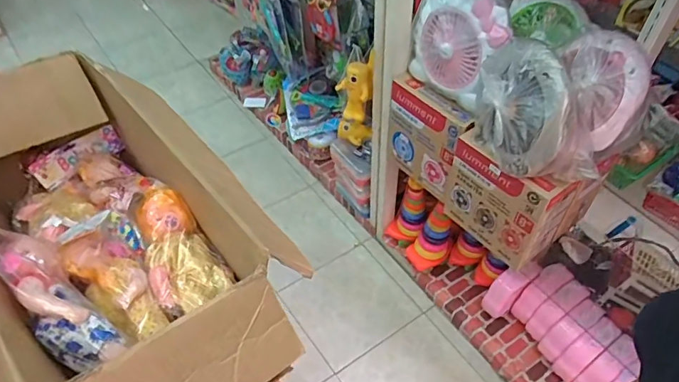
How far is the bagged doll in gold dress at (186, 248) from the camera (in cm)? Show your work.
Endpoints: (143, 193), (214, 298)
Physical span ~ 21.1 cm
Span in pixels = sqrt((214 - 143)**2 + (298 - 193)**2) = 127 px
Focal length ~ 460 px
Depth = focal length * physical span / span in pixels = 460 * 21.1 / 127 = 76.4 cm
